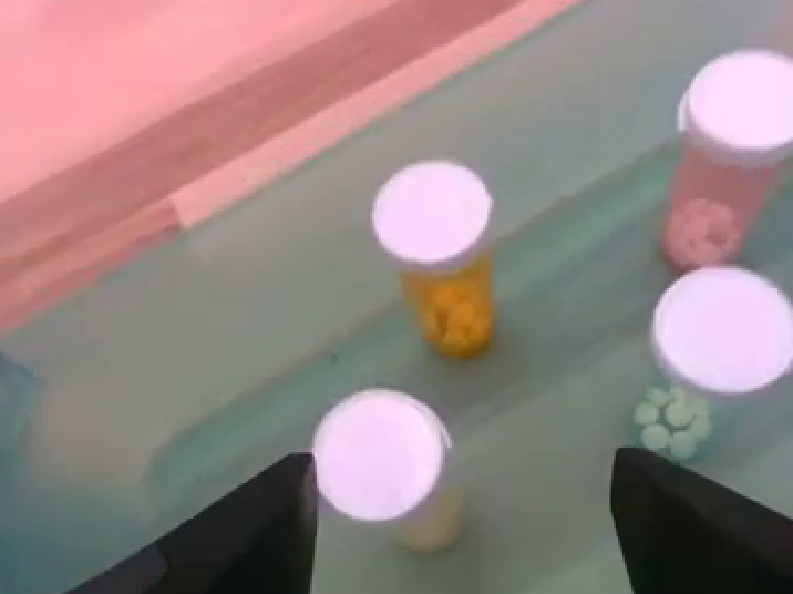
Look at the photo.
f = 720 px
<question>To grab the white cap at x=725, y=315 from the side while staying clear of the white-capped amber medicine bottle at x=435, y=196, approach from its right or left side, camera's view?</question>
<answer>Right.</answer>
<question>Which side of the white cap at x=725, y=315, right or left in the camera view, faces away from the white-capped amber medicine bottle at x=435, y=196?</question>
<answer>Right.</answer>
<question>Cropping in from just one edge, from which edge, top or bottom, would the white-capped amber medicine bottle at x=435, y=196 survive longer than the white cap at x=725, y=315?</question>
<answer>Bottom.</answer>
